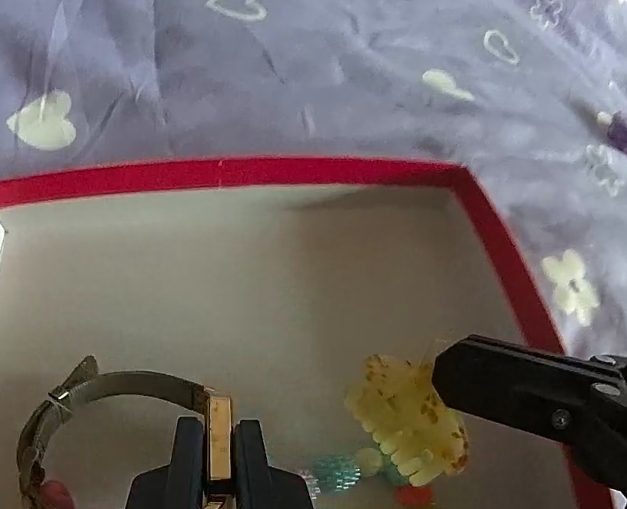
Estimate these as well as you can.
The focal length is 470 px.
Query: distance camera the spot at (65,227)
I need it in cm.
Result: 17.1
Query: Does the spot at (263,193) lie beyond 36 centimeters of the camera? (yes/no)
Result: no
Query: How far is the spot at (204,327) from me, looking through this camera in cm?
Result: 16.2
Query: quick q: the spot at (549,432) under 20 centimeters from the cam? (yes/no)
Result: yes
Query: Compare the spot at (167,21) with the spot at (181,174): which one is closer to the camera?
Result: spot at (181,174)
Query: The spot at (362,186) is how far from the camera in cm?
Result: 20.8
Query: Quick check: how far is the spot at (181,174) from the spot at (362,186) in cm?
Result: 7.8
